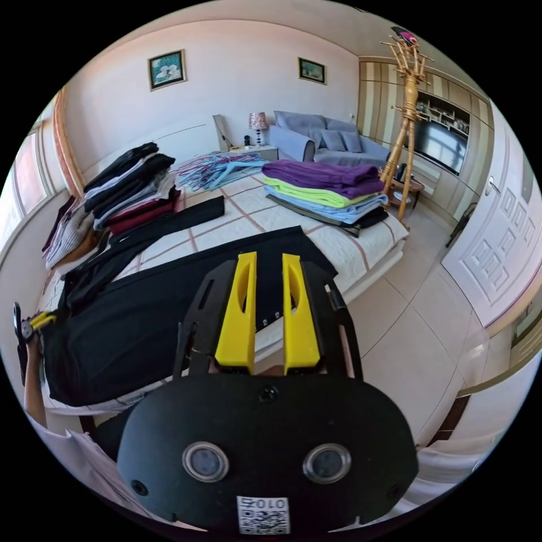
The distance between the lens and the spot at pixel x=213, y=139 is 58 in.
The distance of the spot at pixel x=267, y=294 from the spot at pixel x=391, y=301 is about 41 in.
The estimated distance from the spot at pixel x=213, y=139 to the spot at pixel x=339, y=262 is 88 in.
